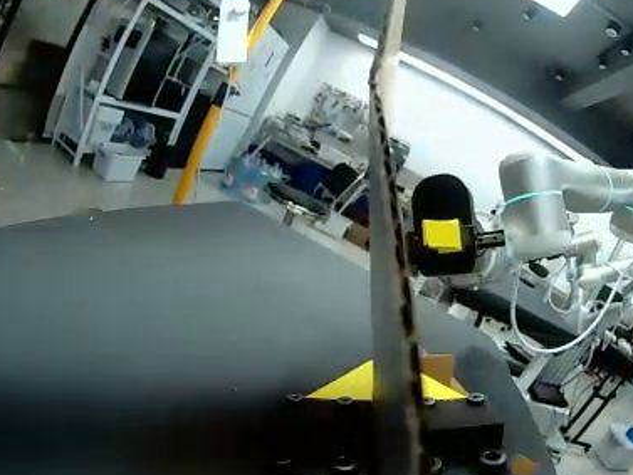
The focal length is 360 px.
Q: Where along the depth axis is the surface at column 306, row 114, counting from the camera? Give it in cm.
A: 500 centimetres
Q: How far off is the surface at column 99, row 175 from whoever took this picture? Give it in cm.
A: 247 centimetres
Q: How much farther than the surface at column 109, row 408 is the surface at column 304, row 31 from the camera? Give it in cm.
A: 420 centimetres
